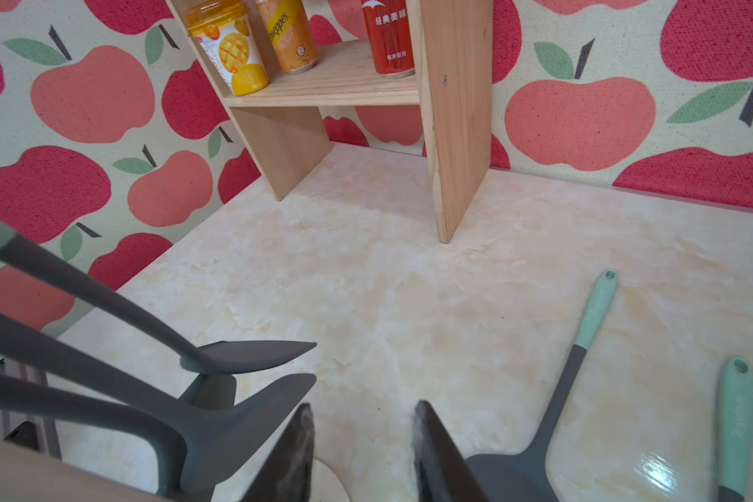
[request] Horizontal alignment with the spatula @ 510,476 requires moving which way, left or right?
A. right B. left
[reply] A.
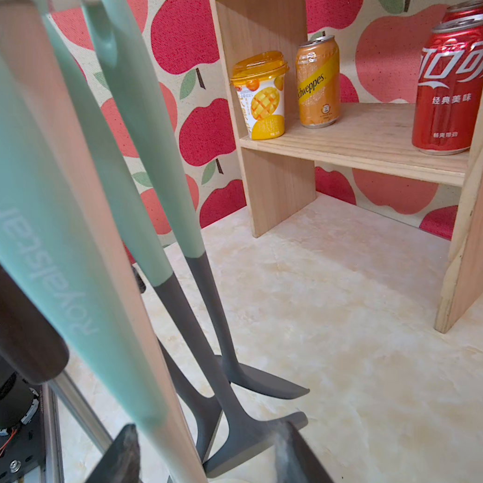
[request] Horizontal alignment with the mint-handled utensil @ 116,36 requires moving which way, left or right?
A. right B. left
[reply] B.
